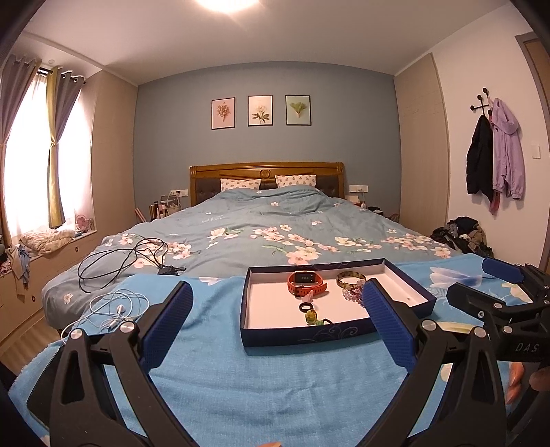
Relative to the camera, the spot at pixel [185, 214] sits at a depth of 146.5 cm.
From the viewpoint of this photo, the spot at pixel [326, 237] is 100.4 cm away.
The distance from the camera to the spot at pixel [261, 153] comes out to 236.2 cm.
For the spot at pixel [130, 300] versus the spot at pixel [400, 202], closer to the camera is the spot at pixel [130, 300].
